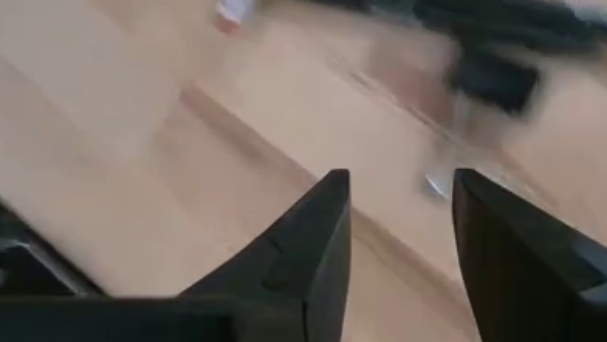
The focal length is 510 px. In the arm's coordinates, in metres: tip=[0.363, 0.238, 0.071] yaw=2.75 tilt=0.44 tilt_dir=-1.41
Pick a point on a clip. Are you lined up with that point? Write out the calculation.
Clip: pixel (494, 81)
Spot straight below the gripper: (441, 154)
Gap right in the picture ≈ 0.019 m
Gap up in the picture ≈ 0.026 m
Picture right, in the arm's axes = (cos(yaw), sin(yaw)) = (cos(2.75), sin(2.75)) = (-0.924, 0.382)
Picture up, in the arm's axes = (-sin(yaw), cos(yaw)) = (-0.382, -0.924)
Move = gap right · picture right + gap up · picture up = 0.019 · (-0.924, 0.382) + 0.026 · (-0.382, -0.924) = (-0.027, -0.017) m
New position = tip + move = (0.363, 0.238) + (-0.027, -0.017) = (0.336, 0.221) m
Distance to move = √((-0.027)² + (-0.017)²) = 0.032 m
Lined up (within 0.02 m)? 0.032 ≥ 0.02, so no
